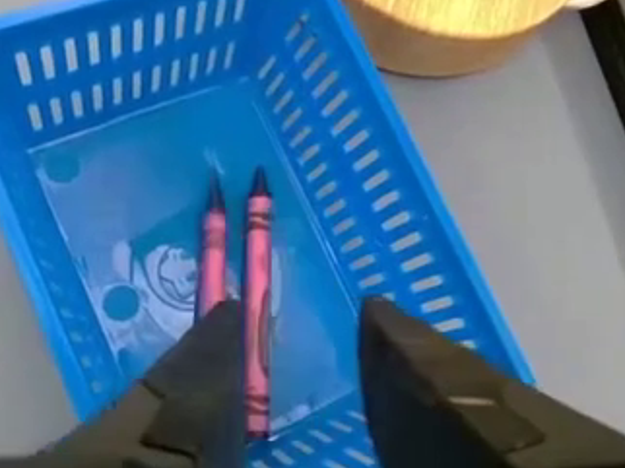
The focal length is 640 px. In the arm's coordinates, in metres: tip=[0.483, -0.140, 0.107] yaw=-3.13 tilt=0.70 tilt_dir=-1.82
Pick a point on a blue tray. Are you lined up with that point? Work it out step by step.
Blue tray: at (123, 47)
Where the gripper would land if it went straight down: (200, 383)
Offset right in the image ≈ -0.033 m
Offset up in the image ≈ 0.094 m
Image right, in the arm's axes = (cos(yaw), sin(yaw)) = (cos(-3.13), sin(-3.13)) = (-1.000, -0.012)
Image up, in the arm's axes = (-sin(yaw), cos(yaw)) = (0.012, -1.000)
Move = offset right · image right + offset up · image up = -0.033 · (-1.000, -0.012) + 0.094 · (0.012, -1.000) = (0.034, -0.094) m
Target = tip + move = (0.483, -0.140) + (0.034, -0.094) = (0.517, -0.234) m
Distance to move = √(0.034² + (-0.094)²) = 0.100 m
Lined up (within 0.02 m)? 0.100 ≥ 0.02, so no
